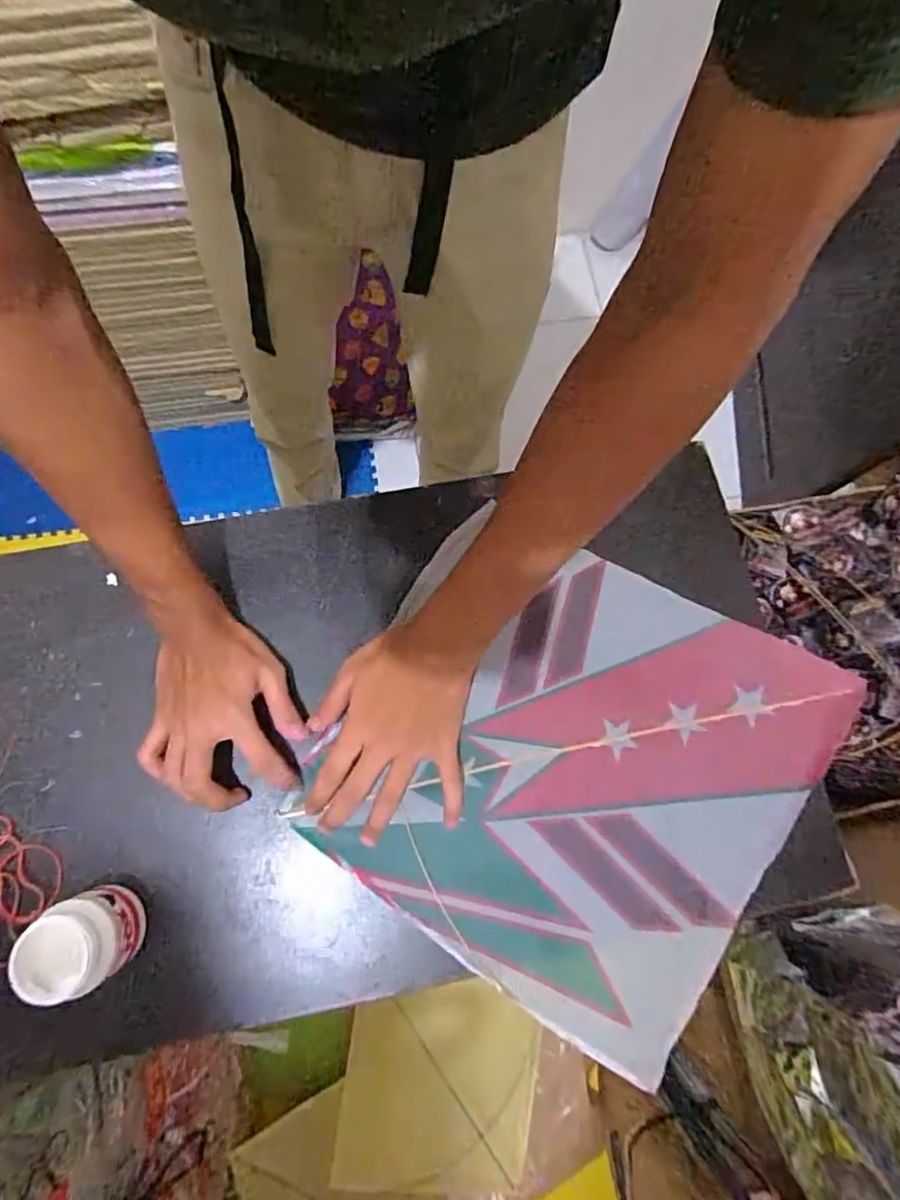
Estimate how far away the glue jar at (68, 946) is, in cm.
41.0
